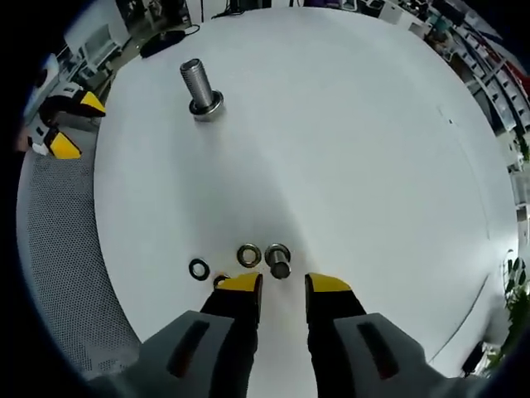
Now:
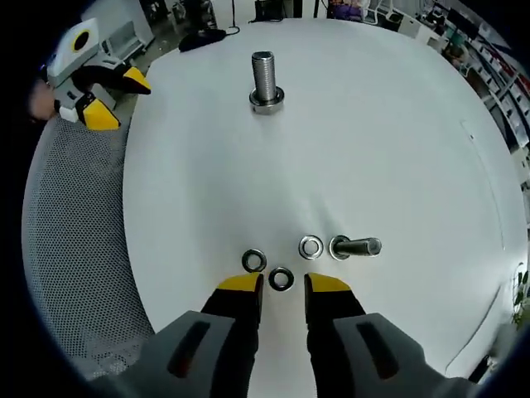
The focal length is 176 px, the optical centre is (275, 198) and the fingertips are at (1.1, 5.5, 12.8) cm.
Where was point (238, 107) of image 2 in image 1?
[183, 117]
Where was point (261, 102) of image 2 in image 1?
[200, 109]
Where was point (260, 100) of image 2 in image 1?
[199, 108]
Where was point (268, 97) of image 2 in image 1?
[207, 103]
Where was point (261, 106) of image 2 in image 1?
[200, 114]
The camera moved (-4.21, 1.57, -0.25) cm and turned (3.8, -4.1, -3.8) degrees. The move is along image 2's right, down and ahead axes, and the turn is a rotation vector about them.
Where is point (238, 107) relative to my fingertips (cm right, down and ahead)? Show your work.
In image 1: (183, 117)
Lens distortion: too large to triangulate
Estimated depth ≈ 17.6 cm
Right of the camera ≈ -4.2 cm
Down from the camera ≈ -10.2 cm
From the fingertips = (right, down, depth) - fingertips = (-4.2, -10.2, 17.6) - (1.1, 5.5, 12.8) = (-5.3, -15.7, 4.8) cm
Would the fingertips close on that exact spot? no
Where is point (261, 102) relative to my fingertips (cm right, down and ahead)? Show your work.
In image 1: (200, 109)
Lens distortion: too large to triangulate
Estimated depth ≈ 15.6 cm
Right of the camera ≈ -1.5 cm
Down from the camera ≈ -9.5 cm
From the fingertips = (right, down, depth) - fingertips = (-1.5, -9.5, 15.6) - (1.1, 5.5, 12.8) = (-2.6, -15.0, 2.8) cm
Would the fingertips close on that exact spot? no
